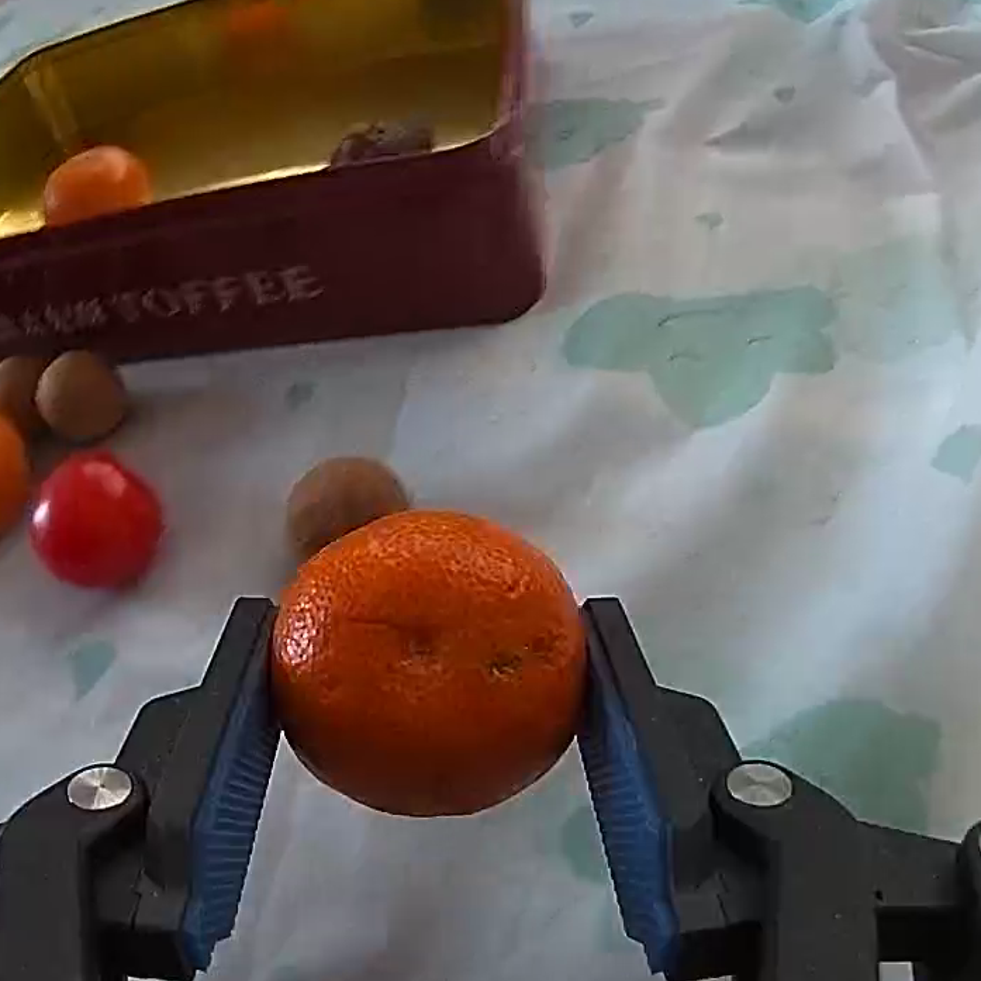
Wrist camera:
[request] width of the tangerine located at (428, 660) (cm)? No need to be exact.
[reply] 4 cm
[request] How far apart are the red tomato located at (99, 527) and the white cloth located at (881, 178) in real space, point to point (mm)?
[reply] 228 mm
